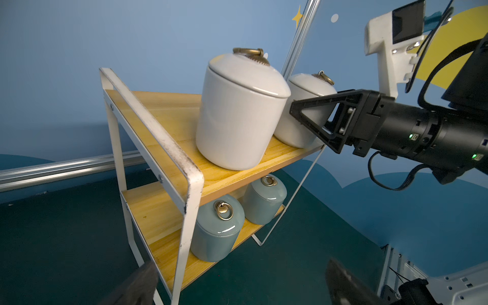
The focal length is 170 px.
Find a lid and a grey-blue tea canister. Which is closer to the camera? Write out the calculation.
Lid: pixel (221, 215), depth ≈ 22.9 cm
Grey-blue tea canister: pixel (265, 195), depth ≈ 29.9 cm
Depths: 22.9 < 29.9
Answer: lid
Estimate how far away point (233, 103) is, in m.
0.125
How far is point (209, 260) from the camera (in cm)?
25.3
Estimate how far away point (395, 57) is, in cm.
19.6
